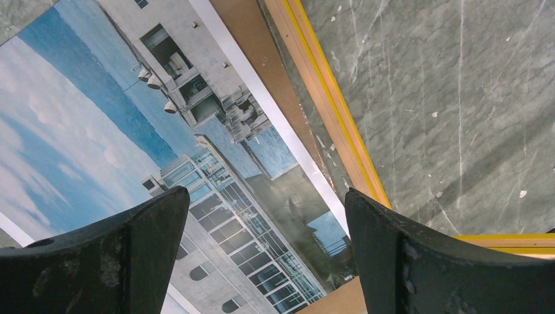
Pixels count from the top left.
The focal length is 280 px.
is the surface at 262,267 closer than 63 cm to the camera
yes

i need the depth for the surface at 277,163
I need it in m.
0.290 m

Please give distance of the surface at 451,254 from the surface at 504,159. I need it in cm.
33.8 cm

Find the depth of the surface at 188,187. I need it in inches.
11.3 in

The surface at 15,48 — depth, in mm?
237 mm

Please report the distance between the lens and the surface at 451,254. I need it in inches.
2.5 in

